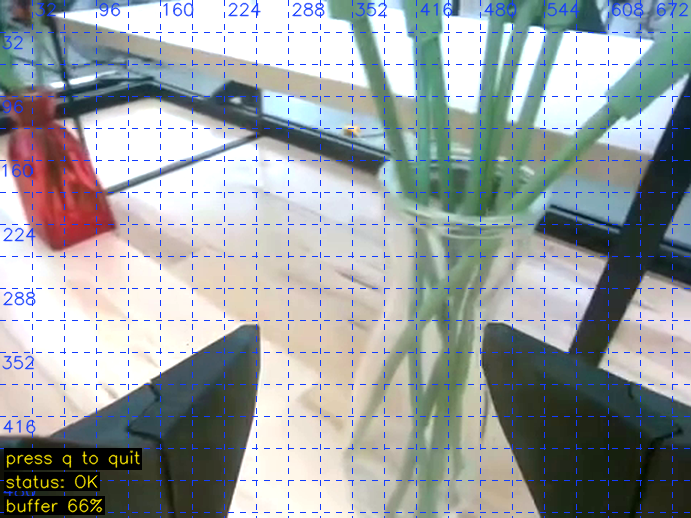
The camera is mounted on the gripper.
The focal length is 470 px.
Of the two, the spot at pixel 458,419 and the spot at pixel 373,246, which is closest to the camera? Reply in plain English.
Looking at the spot at pixel 458,419 and the spot at pixel 373,246, the camera sits closer to the spot at pixel 458,419.

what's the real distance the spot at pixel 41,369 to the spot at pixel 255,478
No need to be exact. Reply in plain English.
Going straight from the spot at pixel 41,369 to the spot at pixel 255,478 covers 141 millimetres.

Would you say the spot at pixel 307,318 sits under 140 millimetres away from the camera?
no

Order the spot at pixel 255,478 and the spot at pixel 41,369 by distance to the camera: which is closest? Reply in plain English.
Comparing how far the spot at pixel 255,478 and the spot at pixel 41,369 are from the camera, the nearer is the spot at pixel 255,478.

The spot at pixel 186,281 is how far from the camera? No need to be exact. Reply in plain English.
As far as I can tell, the spot at pixel 186,281 is 316 millimetres from the camera.

